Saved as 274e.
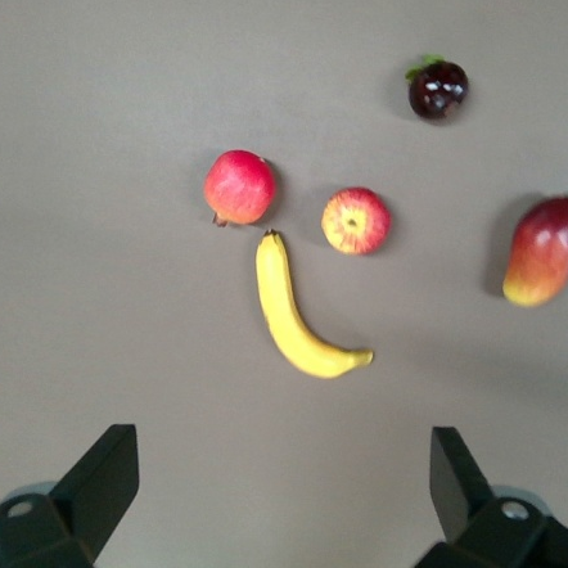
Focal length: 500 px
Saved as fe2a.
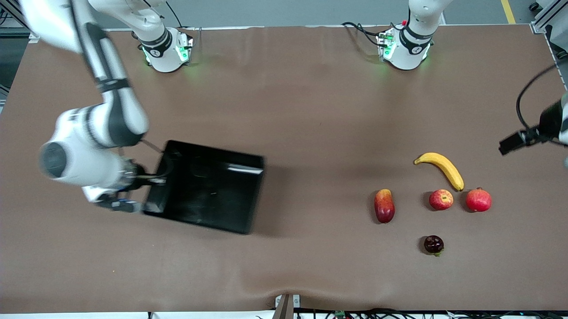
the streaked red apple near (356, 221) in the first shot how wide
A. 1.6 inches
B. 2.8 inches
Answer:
B
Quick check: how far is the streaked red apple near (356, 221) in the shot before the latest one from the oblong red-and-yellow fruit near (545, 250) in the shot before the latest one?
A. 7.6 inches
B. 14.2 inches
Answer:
A
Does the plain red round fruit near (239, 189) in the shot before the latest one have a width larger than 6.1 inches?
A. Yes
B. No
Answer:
B
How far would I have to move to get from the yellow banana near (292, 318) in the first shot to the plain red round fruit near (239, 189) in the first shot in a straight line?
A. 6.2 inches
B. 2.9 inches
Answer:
A
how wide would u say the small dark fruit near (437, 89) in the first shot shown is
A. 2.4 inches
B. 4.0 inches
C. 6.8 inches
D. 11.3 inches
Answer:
A
